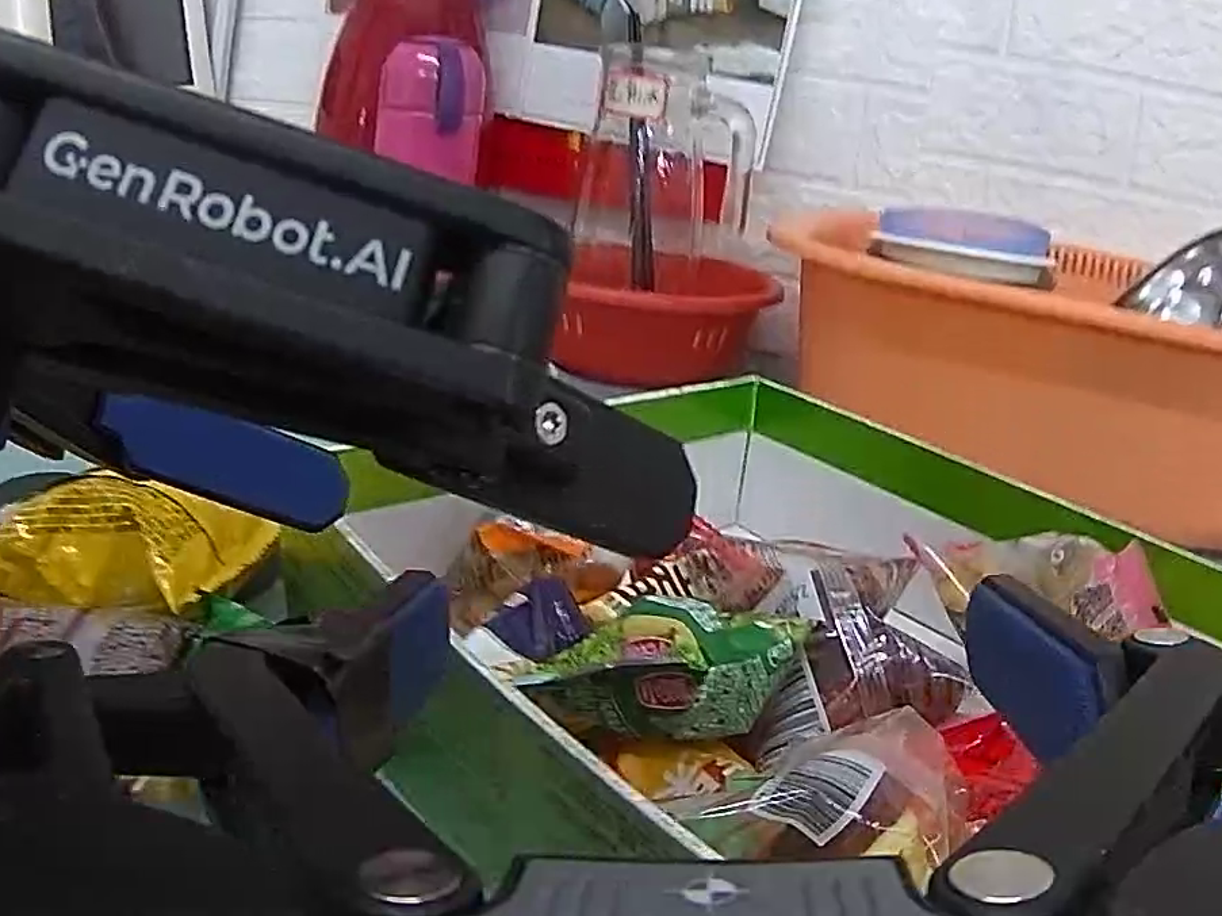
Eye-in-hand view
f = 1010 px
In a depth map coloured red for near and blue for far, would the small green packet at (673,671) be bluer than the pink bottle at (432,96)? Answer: no
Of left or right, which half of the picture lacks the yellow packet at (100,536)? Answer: right
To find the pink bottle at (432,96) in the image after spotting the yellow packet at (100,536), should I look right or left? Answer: right
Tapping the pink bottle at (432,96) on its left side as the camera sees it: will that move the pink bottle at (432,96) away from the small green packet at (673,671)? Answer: no
